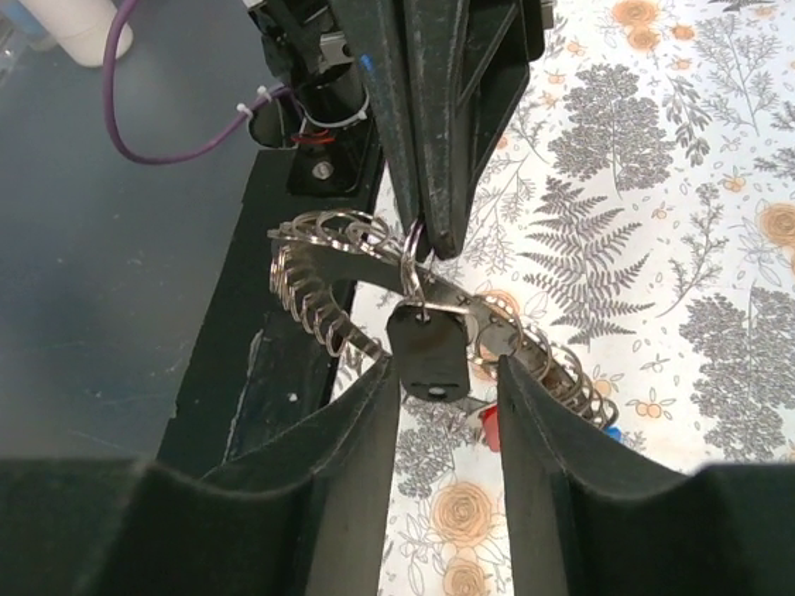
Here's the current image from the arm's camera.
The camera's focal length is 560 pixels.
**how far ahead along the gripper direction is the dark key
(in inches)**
0.4 in

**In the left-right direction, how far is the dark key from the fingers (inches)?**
left 0.2 in

